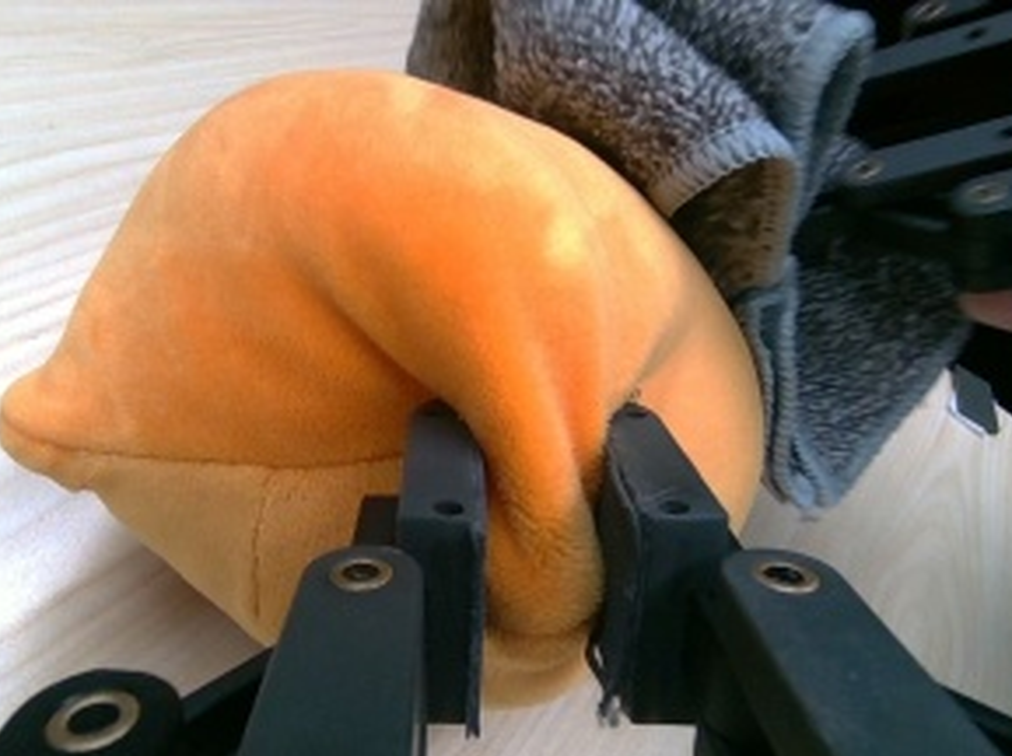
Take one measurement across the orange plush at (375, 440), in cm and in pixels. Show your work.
Physical size ~ 8.5 cm
Edge pixels: (240, 622), (588, 156)
Apparent size = sqrt((588 - 240)**2 + (622 - 156)**2) = 582 px
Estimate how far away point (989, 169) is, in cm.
13.0
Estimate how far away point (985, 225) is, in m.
0.13
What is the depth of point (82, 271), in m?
0.22
